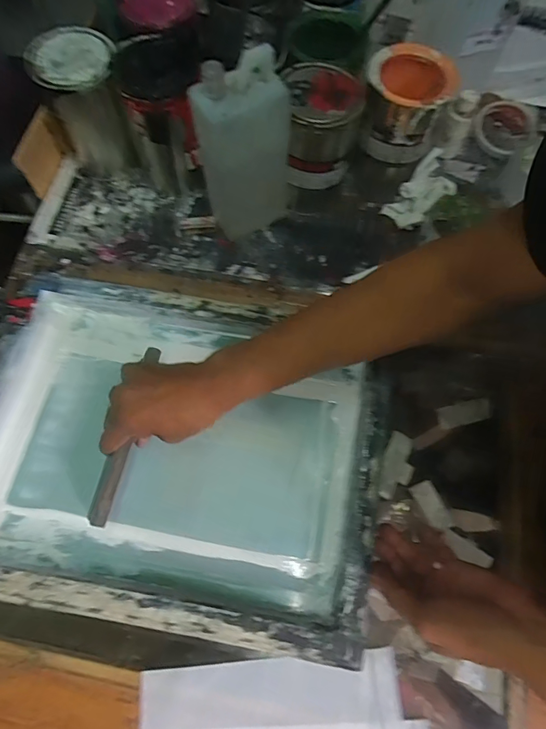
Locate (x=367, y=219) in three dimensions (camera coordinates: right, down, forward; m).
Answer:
(0.138, -0.212, 0.608)

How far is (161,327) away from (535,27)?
2.264 ft

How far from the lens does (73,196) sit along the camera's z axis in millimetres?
626

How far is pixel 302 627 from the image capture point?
391 millimetres

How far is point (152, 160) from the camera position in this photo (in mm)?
571

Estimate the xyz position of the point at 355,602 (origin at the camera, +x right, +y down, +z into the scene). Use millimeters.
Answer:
(79, 226, 397)

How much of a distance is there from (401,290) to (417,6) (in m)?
0.446

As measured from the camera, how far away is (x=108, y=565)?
44.2 cm

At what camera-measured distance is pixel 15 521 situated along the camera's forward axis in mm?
458

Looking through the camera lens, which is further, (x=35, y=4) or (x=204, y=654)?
(x=35, y=4)

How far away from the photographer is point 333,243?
23.49 inches

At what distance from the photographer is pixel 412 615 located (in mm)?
337

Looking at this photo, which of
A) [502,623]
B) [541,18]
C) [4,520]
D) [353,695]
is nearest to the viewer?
[502,623]

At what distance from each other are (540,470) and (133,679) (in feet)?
1.601

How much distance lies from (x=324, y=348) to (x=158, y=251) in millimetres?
332

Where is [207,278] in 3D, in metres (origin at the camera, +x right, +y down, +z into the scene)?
(-0.090, -0.118, 0.573)

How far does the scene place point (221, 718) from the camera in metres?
0.396

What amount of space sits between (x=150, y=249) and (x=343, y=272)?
27.3 centimetres

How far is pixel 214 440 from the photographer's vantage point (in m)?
0.478

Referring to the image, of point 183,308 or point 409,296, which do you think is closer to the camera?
point 409,296

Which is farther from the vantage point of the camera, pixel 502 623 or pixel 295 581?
pixel 295 581

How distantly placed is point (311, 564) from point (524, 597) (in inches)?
7.79

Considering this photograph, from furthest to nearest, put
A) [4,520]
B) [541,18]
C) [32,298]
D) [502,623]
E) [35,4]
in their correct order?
[35,4] → [541,18] → [32,298] → [4,520] → [502,623]
